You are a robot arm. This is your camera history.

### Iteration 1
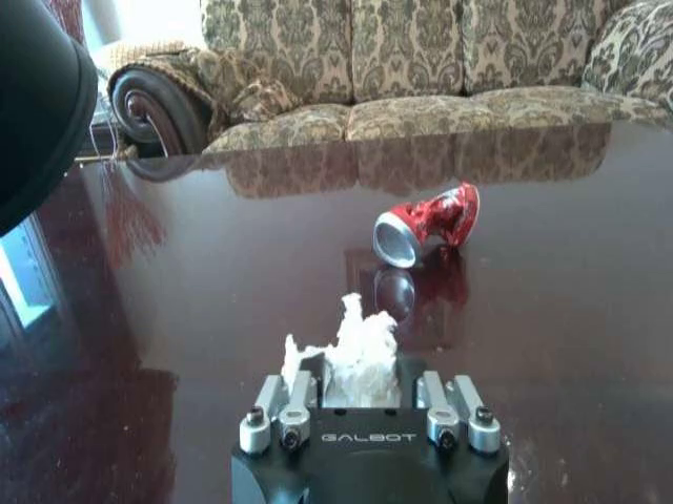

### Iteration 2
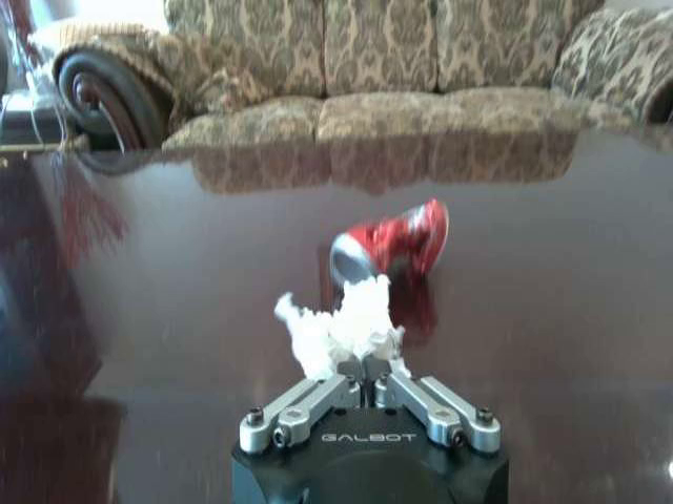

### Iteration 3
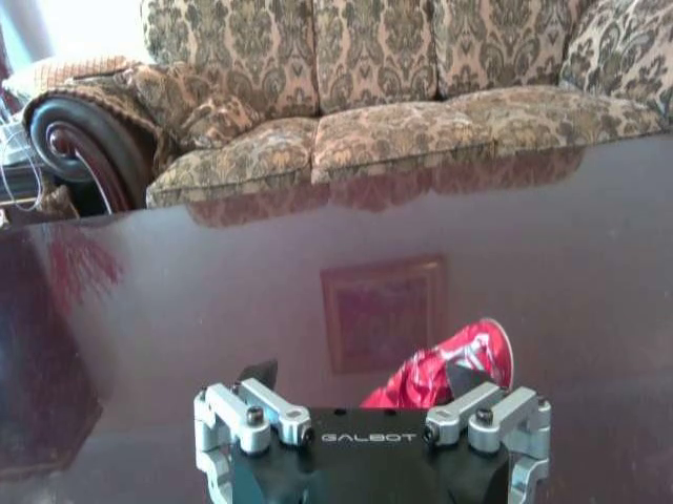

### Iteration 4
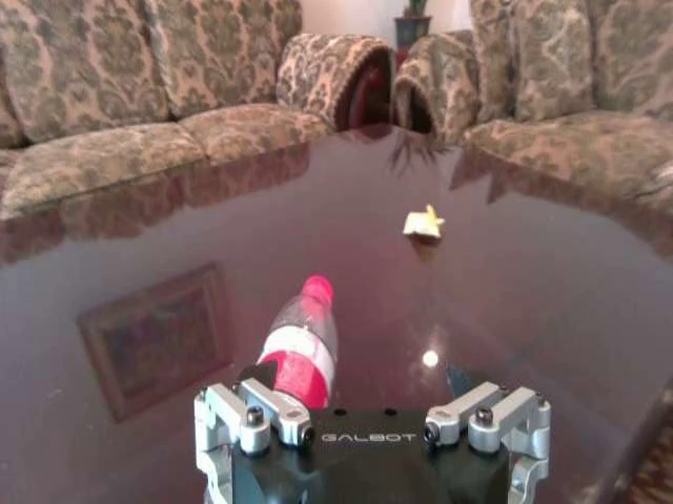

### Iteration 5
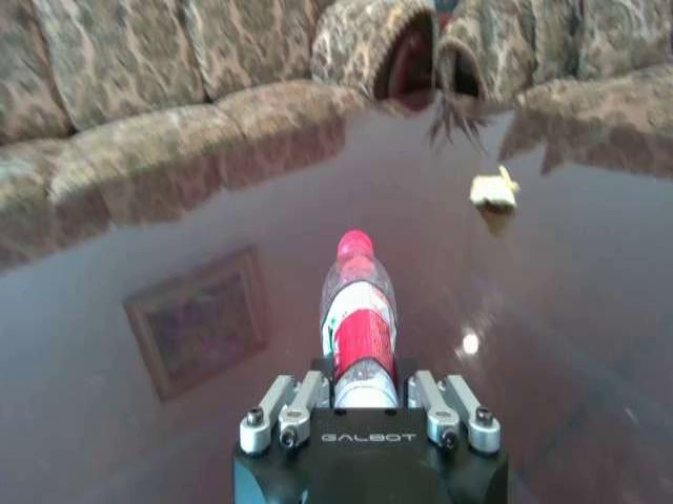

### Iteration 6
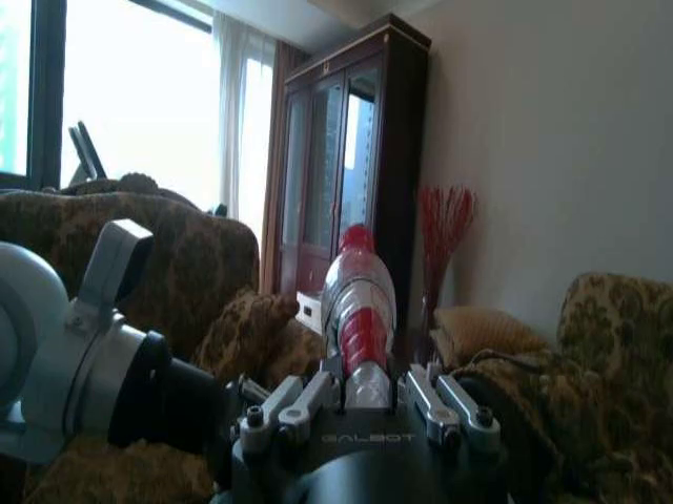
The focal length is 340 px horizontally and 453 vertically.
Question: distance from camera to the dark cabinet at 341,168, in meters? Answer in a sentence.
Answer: I'd estimate 2.721 meters.

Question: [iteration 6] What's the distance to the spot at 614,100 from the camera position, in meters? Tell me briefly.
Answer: 1.638 meters from the camera.

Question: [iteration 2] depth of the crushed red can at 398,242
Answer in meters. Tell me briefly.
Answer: Close to 0.332 meters.

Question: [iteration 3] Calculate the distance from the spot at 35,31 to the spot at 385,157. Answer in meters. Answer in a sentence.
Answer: The distance is about 1.989 meters.

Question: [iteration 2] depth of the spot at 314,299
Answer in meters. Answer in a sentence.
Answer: The spot at 314,299 sits about 0.343 meters away.

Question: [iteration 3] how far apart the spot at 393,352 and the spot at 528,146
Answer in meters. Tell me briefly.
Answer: Just about 0.905 meters.

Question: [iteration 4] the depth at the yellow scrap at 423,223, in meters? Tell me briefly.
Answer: Maybe 0.579 meters.

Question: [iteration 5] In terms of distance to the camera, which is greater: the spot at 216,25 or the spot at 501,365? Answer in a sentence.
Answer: The more distant is the spot at 216,25.

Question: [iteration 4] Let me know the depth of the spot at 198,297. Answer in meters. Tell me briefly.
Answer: Looks like 0.467 meters.

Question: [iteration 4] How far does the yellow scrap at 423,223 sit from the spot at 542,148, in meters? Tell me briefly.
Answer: roughly 0.750 meters

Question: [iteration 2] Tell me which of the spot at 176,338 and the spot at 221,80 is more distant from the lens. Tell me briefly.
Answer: Farther: the spot at 221,80

